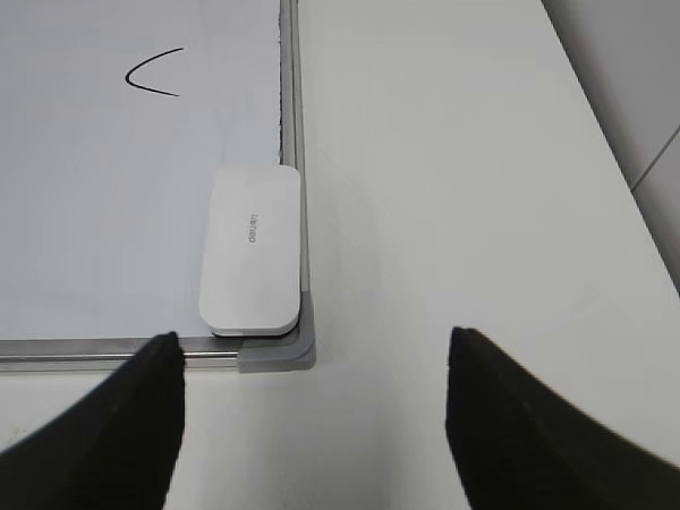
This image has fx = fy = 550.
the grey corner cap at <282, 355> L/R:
Left.
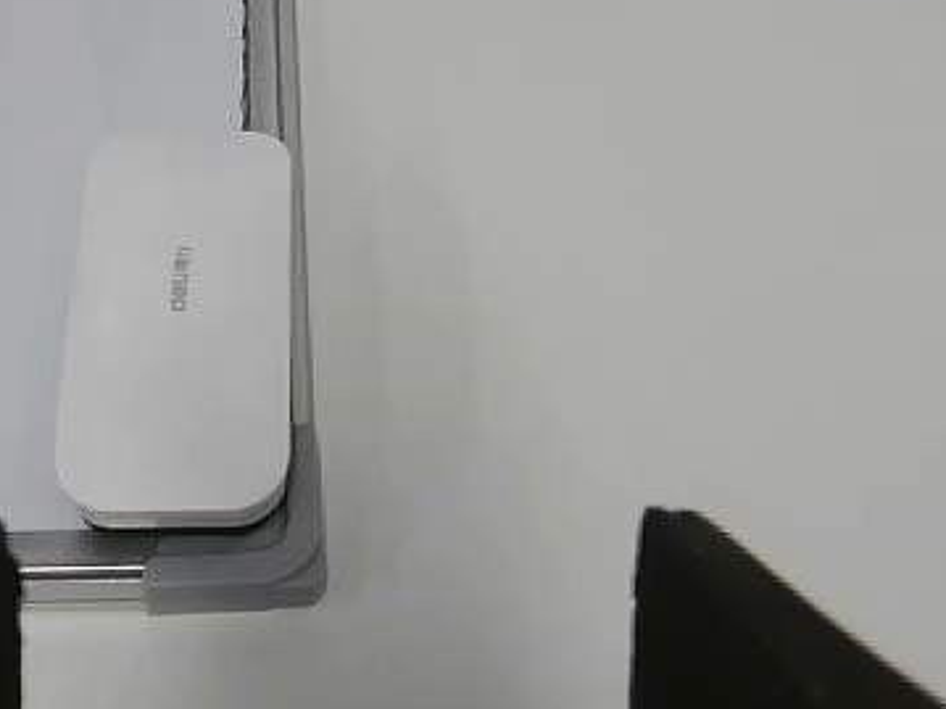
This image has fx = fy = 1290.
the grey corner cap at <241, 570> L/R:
Left.
